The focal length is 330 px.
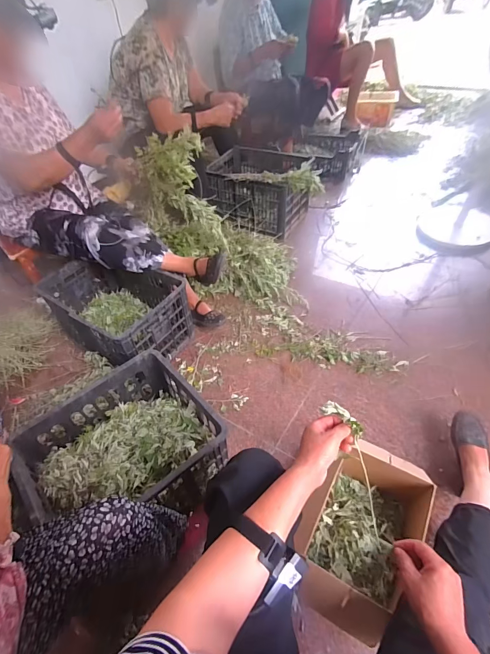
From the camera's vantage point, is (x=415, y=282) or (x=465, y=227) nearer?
(x=415, y=282)

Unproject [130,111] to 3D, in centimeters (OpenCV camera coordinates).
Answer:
(-50.6, -92.0, 152.1)

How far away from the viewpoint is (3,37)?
3.188ft

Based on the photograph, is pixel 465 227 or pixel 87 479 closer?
pixel 87 479

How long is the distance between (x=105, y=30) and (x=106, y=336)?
165.7cm

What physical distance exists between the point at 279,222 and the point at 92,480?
1367 millimetres

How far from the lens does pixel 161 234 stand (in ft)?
4.869

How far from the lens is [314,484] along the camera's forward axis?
0.424 m

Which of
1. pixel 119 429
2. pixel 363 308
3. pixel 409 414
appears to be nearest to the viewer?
pixel 119 429

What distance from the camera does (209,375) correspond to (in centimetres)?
114.1

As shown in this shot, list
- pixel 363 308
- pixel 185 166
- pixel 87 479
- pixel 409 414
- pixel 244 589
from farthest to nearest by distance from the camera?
pixel 363 308 → pixel 185 166 → pixel 409 414 → pixel 87 479 → pixel 244 589

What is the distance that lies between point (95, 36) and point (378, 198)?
5.413ft

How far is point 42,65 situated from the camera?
1656 mm

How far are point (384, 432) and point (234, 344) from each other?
0.584 meters

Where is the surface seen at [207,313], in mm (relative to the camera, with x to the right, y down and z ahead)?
(-146, -40, 1245)

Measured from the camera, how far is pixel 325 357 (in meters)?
1.196

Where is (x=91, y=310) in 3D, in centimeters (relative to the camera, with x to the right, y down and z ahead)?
(-60.0, -5.6, 124.8)

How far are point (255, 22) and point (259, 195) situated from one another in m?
1.003

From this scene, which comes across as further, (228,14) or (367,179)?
(367,179)

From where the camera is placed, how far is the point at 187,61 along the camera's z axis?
1.608 metres

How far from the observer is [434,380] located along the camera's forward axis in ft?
3.751

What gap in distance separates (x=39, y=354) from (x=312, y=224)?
1406mm

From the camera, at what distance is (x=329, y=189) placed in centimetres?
207.2
